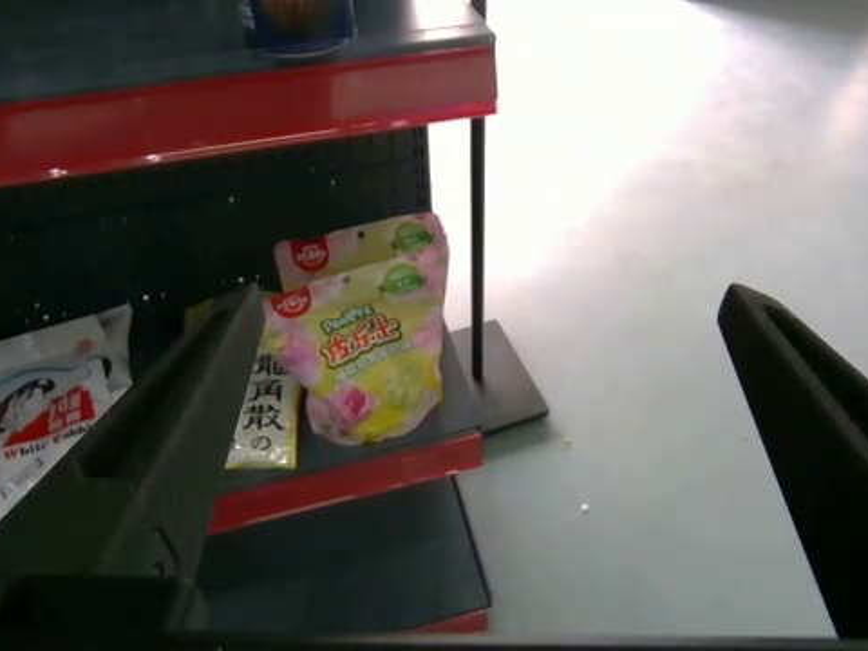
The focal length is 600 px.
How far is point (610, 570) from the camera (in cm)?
114.7
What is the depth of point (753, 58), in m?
2.475
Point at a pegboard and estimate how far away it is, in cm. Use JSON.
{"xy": [4, 261], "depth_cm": 72.5}
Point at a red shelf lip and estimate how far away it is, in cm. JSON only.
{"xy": [13, 143], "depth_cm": 31.7}
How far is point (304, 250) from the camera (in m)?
0.584
